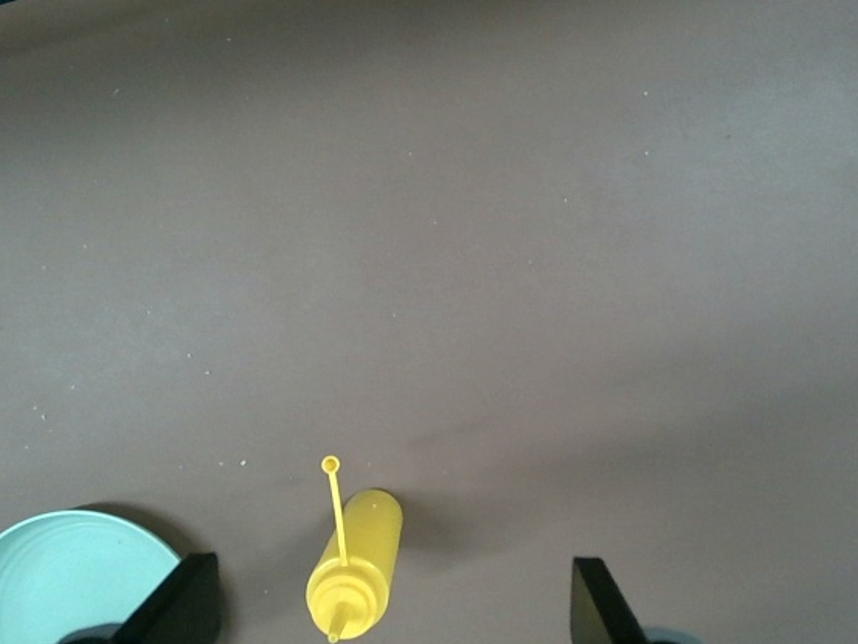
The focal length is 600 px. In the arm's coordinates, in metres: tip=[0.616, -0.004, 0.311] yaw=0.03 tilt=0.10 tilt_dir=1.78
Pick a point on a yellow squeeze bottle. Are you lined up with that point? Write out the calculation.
Yellow squeeze bottle: at (349, 582)
Going straight down, the gripper lands at: (431, 419)
Error right in the image ≈ -0.043 m
Error up in the image ≈ -0.072 m
Image right, in the arm's axes = (cos(yaw), sin(yaw)) = (cos(0.03), sin(0.03)) = (1.000, 0.030)
Image up, in the arm's axes = (-sin(yaw), cos(yaw)) = (-0.030, 1.000)
Move = error right × image right + error up × image up = -0.043 × (1.000, 0.030) + (-0.072) × (-0.030, 1.000) = (-0.041, -0.073) m
New position = tip + move = (0.616, -0.004) + (-0.041, -0.073) = (0.575, -0.077) m
Distance to move = √((-0.041)² + (-0.073)²) = 0.084 m
Lined up (within 0.02 m)? 0.084 ≥ 0.02, so no
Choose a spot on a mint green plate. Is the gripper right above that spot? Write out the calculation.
Mint green plate: at (59, 574)
Going straight down, the gripper lands at: (431, 419)
Error right in the image ≈ -0.300 m
Error up in the image ≈ -0.121 m
Image right, in the arm's axes = (cos(yaw), sin(yaw)) = (cos(0.03), sin(0.03)) = (1.000, 0.030)
Image up, in the arm's axes = (-sin(yaw), cos(yaw)) = (-0.030, 1.000)
Move = error right × image right + error up × image up = -0.300 × (1.000, 0.030) + (-0.121) × (-0.030, 1.000) = (-0.296, -0.130) m
New position = tip + move = (0.616, -0.004) + (-0.296, -0.130) = (0.320, -0.134) m
Distance to move = √((-0.296)² + (-0.130)²) = 0.323 m
Lined up (within 0.02 m)? 0.323 ≥ 0.02, so no
